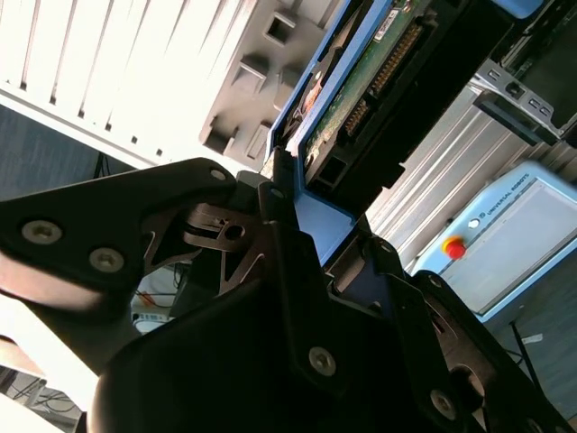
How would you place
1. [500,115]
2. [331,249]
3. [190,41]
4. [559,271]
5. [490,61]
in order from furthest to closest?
[559,271], [190,41], [500,115], [490,61], [331,249]

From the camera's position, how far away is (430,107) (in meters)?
0.12

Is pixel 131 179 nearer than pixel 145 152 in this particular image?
Yes

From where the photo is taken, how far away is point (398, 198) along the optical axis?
587 mm

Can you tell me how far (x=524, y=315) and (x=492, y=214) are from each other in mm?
1748

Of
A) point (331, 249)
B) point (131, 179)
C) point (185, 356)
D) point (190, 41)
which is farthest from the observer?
point (190, 41)

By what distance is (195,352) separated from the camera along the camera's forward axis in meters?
0.06

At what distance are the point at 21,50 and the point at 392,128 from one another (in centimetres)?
55.3

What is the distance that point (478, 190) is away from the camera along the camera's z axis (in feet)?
1.90

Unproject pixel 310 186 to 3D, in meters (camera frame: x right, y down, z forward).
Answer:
(0.009, -0.011, 0.136)

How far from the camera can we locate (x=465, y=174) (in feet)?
1.85

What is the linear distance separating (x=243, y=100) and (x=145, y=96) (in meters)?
0.14

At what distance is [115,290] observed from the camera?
66 mm

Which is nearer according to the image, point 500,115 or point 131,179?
point 131,179

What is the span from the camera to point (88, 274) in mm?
65

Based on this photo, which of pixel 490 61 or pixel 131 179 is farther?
pixel 490 61

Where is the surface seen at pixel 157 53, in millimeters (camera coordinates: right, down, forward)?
(-173, -214, 471)

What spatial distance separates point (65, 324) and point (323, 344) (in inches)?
1.91

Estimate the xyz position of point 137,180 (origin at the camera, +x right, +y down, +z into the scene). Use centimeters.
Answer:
(-3.9, -0.9, 9.1)

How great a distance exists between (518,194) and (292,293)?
58.1cm

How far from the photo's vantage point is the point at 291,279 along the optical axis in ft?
0.27

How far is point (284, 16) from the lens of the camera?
16.20 inches

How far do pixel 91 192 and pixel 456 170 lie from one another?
0.57 meters
